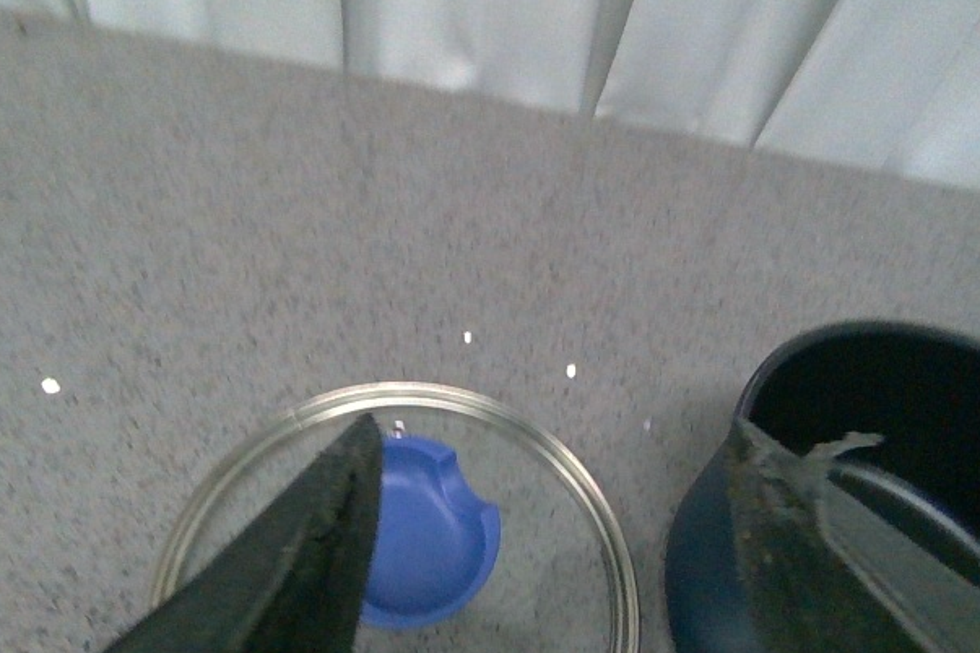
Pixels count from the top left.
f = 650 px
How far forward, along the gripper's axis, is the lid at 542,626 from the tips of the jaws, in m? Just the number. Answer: 0.064
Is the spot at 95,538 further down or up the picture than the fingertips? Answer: down
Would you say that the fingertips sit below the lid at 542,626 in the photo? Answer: no
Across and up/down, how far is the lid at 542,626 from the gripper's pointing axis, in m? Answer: right: 0.010, down: 0.140
